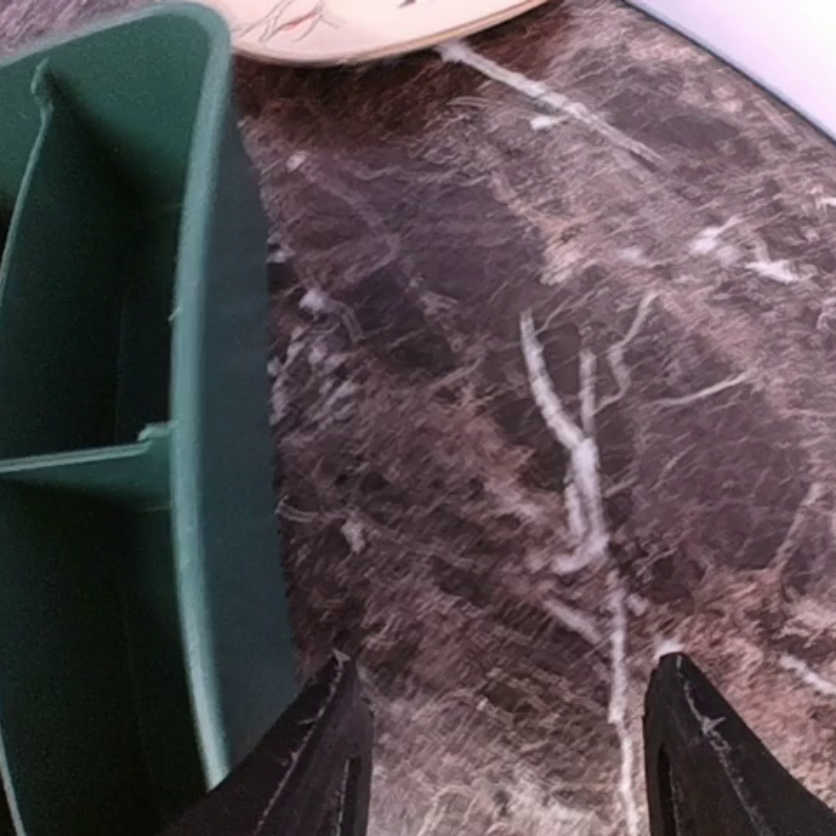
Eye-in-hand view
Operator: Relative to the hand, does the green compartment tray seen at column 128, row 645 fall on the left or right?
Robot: left
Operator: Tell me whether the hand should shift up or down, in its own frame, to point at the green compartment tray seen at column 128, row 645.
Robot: down
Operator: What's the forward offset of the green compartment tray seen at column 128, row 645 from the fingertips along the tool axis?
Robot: approximately 4.1 cm
